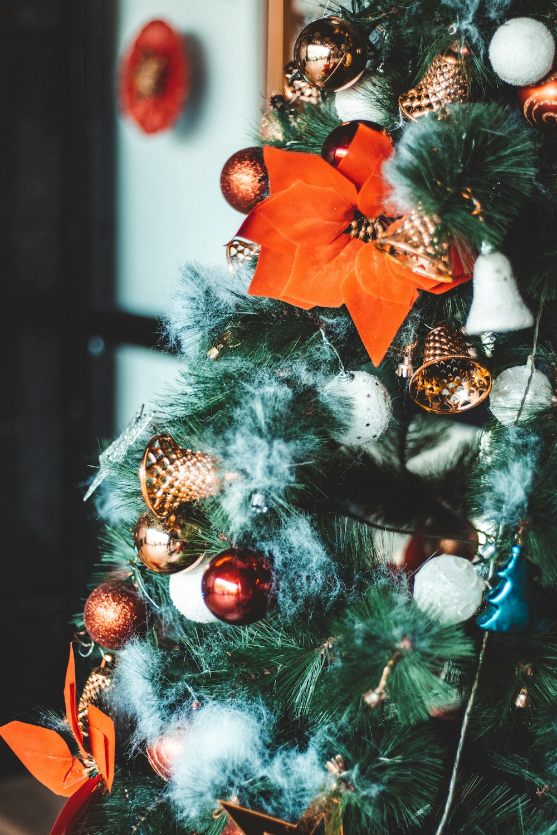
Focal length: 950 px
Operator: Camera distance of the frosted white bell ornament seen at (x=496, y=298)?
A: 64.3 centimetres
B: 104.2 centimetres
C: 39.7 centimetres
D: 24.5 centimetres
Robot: A
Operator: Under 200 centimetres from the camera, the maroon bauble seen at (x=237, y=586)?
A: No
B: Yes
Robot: B
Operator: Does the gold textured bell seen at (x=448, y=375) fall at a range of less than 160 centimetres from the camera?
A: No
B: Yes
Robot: B
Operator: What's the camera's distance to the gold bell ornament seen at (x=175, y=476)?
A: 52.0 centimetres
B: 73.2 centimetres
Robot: B
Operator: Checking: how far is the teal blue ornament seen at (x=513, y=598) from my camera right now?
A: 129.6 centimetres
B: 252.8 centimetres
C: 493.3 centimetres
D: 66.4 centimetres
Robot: D
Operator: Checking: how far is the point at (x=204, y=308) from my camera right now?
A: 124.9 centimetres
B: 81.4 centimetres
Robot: B
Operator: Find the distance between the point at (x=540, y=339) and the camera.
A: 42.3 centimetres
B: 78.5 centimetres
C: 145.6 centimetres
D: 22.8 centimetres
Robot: B
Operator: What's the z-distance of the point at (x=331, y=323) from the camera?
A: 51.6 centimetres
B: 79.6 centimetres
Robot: B
